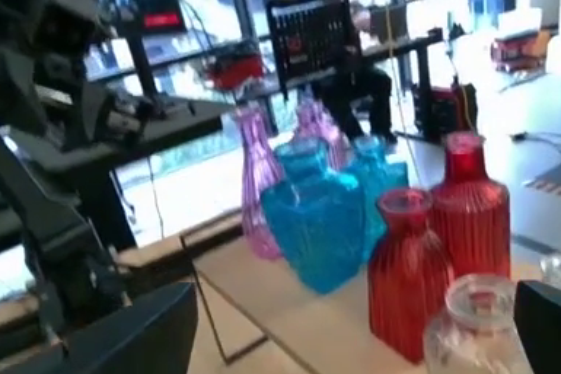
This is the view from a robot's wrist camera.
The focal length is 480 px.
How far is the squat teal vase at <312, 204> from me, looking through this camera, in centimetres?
36.9 cm
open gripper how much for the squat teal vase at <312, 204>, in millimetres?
84 mm
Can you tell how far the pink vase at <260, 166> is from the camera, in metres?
0.457 m
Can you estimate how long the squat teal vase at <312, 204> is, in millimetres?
128 mm
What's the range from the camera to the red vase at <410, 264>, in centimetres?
30.4 cm
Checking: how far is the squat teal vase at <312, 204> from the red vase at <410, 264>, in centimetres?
9.9 cm
